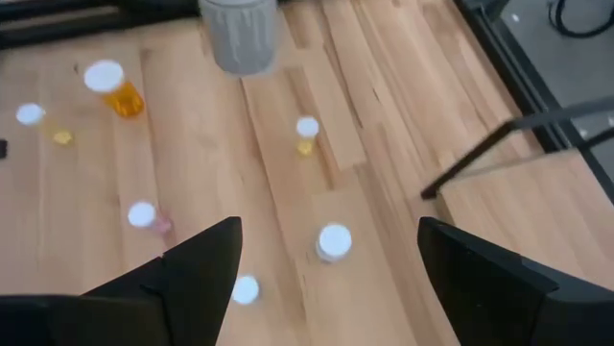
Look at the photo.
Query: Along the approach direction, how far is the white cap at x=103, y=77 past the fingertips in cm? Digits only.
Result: 29.0
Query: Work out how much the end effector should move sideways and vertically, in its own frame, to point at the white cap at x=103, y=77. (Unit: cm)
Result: left 25.0, up 3.6
